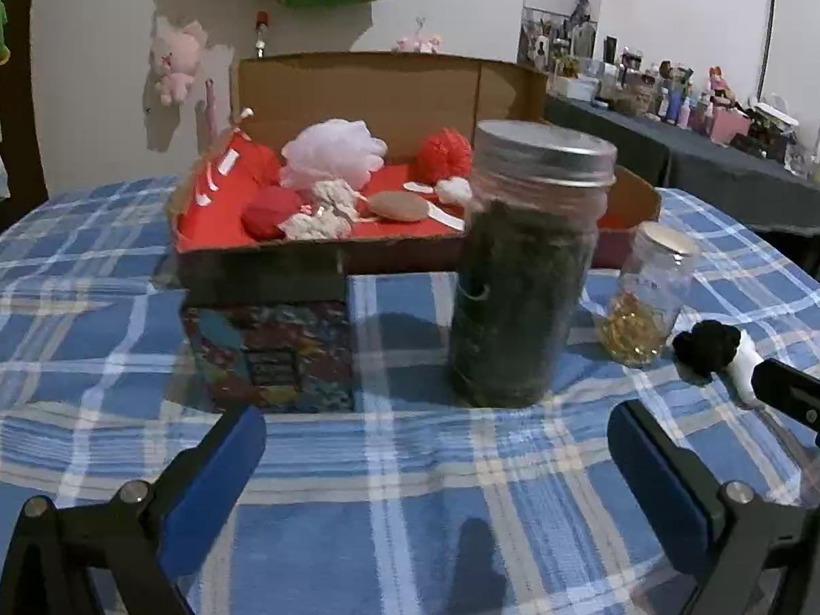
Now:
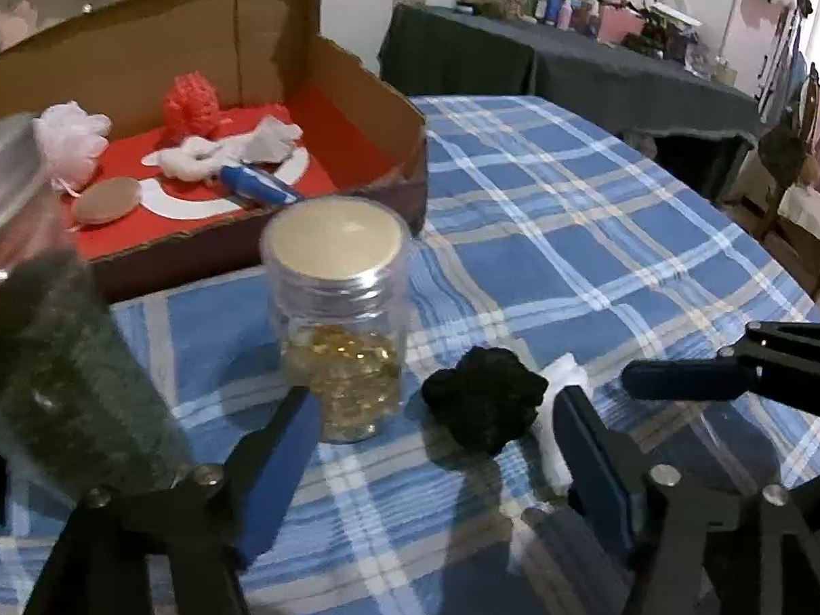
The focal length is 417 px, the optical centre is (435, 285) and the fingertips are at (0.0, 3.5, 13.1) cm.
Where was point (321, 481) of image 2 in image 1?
[630, 383]
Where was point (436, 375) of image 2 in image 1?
[680, 334]
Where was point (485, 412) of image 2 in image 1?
[716, 344]
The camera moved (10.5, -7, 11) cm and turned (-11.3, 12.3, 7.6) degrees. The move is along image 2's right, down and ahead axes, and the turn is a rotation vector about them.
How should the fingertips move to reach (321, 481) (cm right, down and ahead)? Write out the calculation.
In image 1: (630, 383)
Lens distortion: too large to triangulate
Depth ~ 13.0 cm
Right of the camera ~ -4.0 cm
Down from the camera ~ 6.8 cm
Offset = (right, down, depth) - fingertips = (-4.0, 6.8, 13.0) - (0.0, 3.5, 13.1) = (-4.0, 3.3, -0.1) cm
If I closed now, would that point be between the fingertips? no
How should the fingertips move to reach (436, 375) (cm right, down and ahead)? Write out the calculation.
In image 1: (680, 334)
Lens distortion: large, but it mostly cancels out here
Corrected for the turn = (680, 334) rotated by (11.3, -12.3, -7.6) degrees = (571, 226)
Parallax in y = 226 - 375 = -149 px
Pixels from centre = 226 - 285 = -59 px
Depth = (focal length * move down - pixels from centre * move ahead) / parallax = (417 * (-7) - (-59) * 11) / (-149) = (-2919 - (-649)) / (-149) = -2270 / (-149) = 15.2 cm
Right of the camera = (x - centre x) * depth / focal length = (436 - 435) * 15.2 / 417 = 0.0 cm
Down from the camera = (y - centre y) * depth / focal length = (375 - 285) * 15.2 / 417 = 3.3 cm
Offset = (right, down, depth) - fingertips = (0.0, 3.3, 15.2) - (0.0, 3.5, 13.1) = (0.0, -0.2, 2.1) cm
If I closed now, would that point be between the fingertips? no
